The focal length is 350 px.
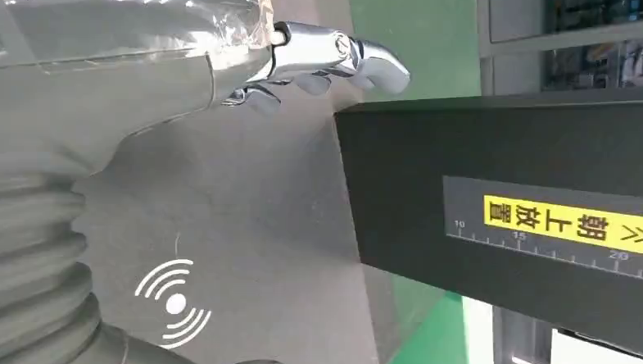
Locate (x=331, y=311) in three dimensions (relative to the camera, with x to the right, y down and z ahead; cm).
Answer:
(0.9, 11.8, 31.8)

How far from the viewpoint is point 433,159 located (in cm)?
24.5

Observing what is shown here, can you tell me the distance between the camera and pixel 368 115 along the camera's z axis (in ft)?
0.889

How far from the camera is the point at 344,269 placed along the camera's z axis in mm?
328

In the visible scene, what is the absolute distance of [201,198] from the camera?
213 mm

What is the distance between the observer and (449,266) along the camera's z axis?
0.270 meters

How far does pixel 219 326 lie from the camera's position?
0.231 m

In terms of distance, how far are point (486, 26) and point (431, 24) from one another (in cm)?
199.9

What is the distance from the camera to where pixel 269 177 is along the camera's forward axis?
0.824ft

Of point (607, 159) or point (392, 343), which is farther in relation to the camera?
point (392, 343)

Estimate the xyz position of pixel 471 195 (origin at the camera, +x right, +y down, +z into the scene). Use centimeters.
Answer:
(10.1, 0.9, 23.5)

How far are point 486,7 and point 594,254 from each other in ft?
7.546

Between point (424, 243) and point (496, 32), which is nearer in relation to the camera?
point (424, 243)

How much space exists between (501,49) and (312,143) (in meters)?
2.301

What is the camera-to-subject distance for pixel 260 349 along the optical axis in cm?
25.8

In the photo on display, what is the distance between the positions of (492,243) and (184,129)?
0.693 ft

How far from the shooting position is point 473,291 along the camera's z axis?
26.3 centimetres

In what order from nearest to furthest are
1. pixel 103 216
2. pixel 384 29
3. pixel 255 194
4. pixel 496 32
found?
pixel 103 216
pixel 255 194
pixel 384 29
pixel 496 32

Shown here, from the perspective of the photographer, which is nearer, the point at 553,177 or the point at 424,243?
the point at 553,177

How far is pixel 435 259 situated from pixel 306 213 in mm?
108

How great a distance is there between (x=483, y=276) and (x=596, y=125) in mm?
126

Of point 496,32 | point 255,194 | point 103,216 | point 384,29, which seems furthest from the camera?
point 496,32

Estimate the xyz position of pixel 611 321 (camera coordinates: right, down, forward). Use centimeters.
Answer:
(17.2, 8.3, 20.4)
